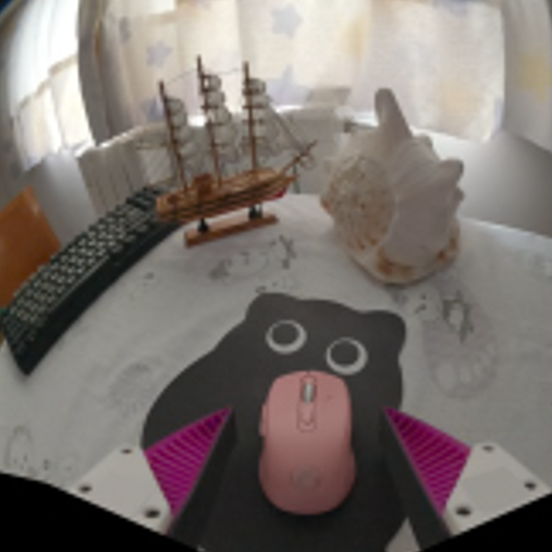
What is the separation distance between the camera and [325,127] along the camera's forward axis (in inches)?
21.30

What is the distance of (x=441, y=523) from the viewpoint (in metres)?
0.050

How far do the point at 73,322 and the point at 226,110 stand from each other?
0.313m

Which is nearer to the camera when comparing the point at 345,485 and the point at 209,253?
the point at 345,485

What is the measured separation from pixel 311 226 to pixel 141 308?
9.61 inches

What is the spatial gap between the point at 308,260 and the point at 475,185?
535 millimetres

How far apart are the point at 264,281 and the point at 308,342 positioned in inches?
3.77

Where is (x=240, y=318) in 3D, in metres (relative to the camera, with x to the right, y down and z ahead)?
(-0.036, 0.041, 0.291)

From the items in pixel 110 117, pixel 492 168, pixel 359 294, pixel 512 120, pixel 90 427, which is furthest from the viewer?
pixel 110 117

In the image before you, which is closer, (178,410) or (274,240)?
(178,410)

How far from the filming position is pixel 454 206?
11.10 inches

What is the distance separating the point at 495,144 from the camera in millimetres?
491

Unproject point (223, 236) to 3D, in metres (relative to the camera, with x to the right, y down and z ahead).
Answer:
(-0.073, -0.054, 0.406)

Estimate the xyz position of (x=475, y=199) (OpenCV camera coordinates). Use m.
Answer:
(0.484, -0.202, 0.601)

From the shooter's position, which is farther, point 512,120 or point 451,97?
point 512,120

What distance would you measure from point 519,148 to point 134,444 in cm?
84.9

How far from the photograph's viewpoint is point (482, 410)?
0.609 feet

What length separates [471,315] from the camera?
26.2 cm

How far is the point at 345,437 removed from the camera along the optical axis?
0.162 m

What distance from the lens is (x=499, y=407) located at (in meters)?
0.183

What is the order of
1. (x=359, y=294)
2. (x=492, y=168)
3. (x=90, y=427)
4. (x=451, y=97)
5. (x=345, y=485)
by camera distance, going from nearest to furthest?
(x=345, y=485) → (x=90, y=427) → (x=359, y=294) → (x=451, y=97) → (x=492, y=168)

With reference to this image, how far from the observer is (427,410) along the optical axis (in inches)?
7.78

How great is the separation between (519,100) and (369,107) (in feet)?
1.115
